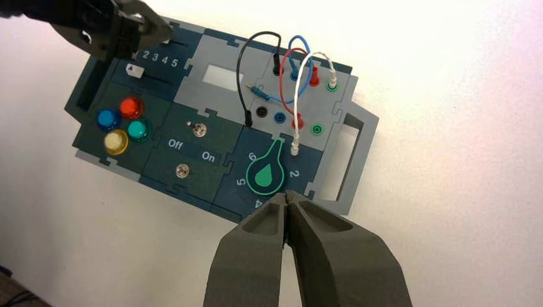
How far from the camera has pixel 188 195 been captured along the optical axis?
319 mm

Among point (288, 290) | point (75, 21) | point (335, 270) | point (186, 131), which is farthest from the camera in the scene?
point (288, 290)

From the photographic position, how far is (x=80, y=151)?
1.146 feet

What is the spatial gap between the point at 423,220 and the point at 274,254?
35.4 cm

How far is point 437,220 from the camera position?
1.167ft

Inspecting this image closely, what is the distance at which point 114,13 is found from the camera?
0.692ft

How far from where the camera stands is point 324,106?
1.038 feet

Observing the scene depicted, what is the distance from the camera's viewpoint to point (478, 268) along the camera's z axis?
0.34m

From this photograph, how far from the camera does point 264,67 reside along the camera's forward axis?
1.103ft

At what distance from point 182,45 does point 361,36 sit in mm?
268

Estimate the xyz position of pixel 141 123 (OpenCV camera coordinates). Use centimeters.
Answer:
(-15.5, -4.0, 33.6)

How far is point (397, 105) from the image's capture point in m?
0.39

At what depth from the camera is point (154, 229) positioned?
1.330 feet

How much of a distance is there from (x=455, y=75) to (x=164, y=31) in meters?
0.40

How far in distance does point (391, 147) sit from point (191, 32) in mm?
315

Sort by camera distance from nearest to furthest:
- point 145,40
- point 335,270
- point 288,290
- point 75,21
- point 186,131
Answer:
point 335,270 → point 75,21 → point 145,40 → point 186,131 → point 288,290

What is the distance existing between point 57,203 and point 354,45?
0.54 meters

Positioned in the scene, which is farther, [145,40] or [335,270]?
[145,40]

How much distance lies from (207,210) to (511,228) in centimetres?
38.1

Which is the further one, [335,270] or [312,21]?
[312,21]

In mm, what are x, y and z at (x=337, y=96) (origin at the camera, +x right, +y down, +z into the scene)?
(81, -68, 316)

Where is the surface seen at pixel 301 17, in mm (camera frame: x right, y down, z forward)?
(56, -223, 439)
